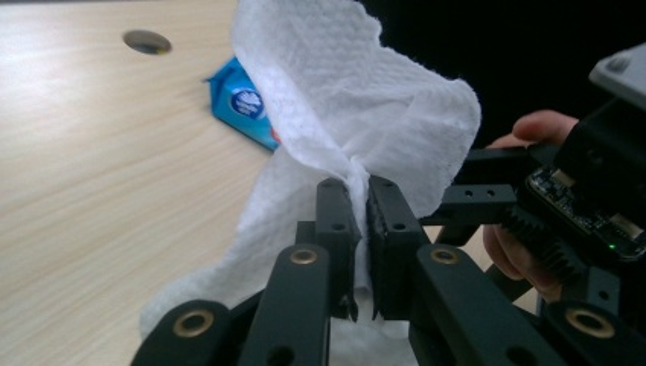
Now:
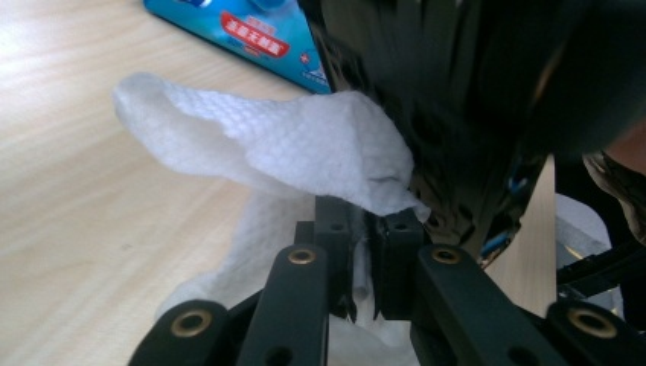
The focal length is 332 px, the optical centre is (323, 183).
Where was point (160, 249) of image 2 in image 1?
hidden
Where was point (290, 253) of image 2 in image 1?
on the gripper
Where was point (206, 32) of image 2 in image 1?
[258, 137]
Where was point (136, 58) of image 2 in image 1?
[205, 160]
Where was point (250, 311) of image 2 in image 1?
on the gripper
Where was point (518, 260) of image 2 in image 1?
hidden
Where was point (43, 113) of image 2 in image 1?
[142, 212]
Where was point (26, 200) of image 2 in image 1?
[133, 286]
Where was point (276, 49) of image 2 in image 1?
hidden
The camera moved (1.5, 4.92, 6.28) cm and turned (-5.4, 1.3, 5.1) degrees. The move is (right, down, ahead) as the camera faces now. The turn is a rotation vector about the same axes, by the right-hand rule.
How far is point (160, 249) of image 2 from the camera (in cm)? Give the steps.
Same point in image 1: hidden, so can't triangulate
Estimated depth ≈ 15.9 cm
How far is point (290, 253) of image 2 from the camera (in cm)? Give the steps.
Same point in image 1: it moves with the camera, so can't triangulate
Estimated depth ≈ 7.2 cm
